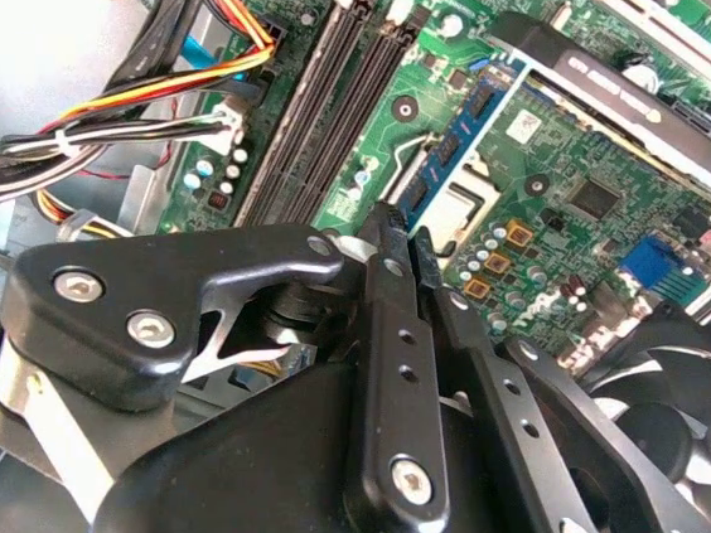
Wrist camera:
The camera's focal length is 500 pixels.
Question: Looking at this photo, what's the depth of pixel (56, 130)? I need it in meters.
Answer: 0.177 m

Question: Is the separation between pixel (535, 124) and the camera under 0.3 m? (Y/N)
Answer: Y

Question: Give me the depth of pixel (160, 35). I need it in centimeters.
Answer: 16.0 cm

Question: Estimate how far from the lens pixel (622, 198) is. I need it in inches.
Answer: 9.8 in

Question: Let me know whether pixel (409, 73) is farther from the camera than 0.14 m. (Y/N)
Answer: Y

